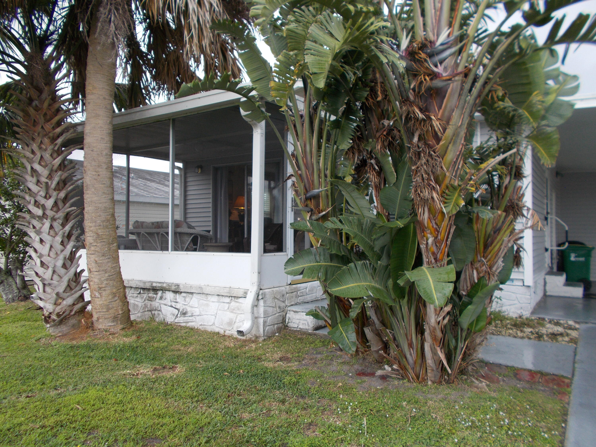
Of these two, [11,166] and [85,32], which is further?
[11,166]

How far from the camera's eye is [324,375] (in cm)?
398

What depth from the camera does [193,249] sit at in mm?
7301

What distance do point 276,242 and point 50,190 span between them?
3225 mm

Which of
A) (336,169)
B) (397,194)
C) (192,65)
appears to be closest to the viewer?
(397,194)

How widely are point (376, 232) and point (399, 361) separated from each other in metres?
1.28

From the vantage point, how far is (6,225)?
8453mm

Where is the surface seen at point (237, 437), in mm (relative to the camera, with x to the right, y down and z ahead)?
(-415, 1477, 2799)

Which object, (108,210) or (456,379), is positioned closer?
(456,379)

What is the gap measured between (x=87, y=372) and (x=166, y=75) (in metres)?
4.85

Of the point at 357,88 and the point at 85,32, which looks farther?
the point at 85,32

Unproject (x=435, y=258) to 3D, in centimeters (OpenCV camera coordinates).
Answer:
(113, 29, 334)

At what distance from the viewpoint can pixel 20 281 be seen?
865 cm

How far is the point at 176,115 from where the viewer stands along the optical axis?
6172 mm

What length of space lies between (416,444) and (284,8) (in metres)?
3.65

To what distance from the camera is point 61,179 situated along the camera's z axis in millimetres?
5668

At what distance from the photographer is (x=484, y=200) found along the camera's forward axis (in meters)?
4.32

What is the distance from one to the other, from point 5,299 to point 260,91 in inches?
298

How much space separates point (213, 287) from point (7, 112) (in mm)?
4711

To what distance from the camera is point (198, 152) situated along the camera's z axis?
910cm

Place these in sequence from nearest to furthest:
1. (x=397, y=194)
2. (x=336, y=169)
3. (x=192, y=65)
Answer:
(x=397, y=194), (x=336, y=169), (x=192, y=65)

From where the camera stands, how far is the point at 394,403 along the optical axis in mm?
3291

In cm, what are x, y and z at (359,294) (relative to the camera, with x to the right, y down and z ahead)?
(54, 62, 356)
